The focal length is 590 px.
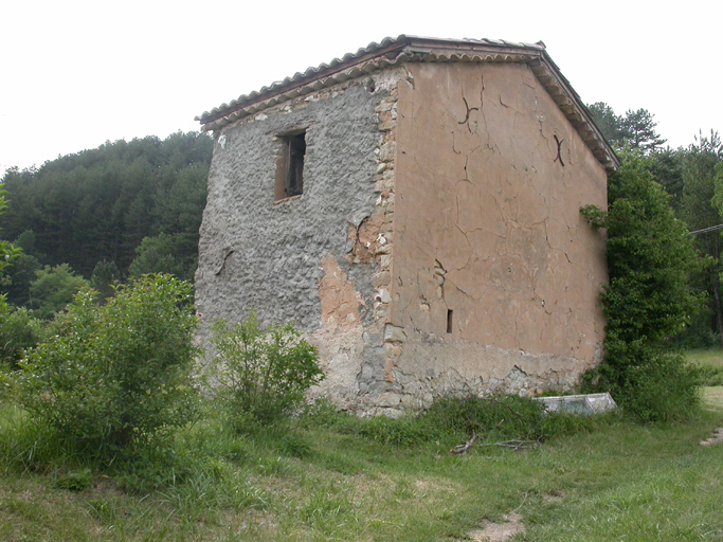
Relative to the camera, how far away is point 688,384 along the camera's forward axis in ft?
35.9

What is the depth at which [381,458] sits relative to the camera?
6.21 meters

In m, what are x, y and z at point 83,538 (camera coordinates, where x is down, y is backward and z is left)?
(1.42, -3.14, 1.48)

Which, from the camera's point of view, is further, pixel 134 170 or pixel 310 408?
pixel 134 170

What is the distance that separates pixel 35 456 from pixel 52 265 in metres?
42.8

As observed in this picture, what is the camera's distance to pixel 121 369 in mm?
4031

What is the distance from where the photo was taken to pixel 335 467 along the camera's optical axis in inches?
217

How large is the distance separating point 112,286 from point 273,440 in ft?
7.45

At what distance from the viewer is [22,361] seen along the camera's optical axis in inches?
157

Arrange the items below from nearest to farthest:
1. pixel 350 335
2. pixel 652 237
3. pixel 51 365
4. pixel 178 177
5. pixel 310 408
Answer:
pixel 51 365
pixel 310 408
pixel 350 335
pixel 652 237
pixel 178 177

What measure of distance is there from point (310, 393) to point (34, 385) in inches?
179

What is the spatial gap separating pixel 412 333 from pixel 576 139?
23.6 feet

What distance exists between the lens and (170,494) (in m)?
3.86

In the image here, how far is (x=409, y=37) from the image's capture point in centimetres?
798

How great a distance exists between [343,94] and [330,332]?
3.49m

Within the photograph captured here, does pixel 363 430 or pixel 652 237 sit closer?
pixel 363 430

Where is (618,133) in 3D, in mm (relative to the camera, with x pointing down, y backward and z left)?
(-8683, -37500, -16294)

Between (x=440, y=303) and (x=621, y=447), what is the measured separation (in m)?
2.96

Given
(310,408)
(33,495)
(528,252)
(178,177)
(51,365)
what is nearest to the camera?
(33,495)

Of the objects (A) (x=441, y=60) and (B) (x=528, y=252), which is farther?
(B) (x=528, y=252)

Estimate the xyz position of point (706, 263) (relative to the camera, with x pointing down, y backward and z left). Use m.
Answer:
(-0.17, -12.30, -7.17)

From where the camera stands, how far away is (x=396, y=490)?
5039 millimetres

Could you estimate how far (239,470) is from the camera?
4645mm
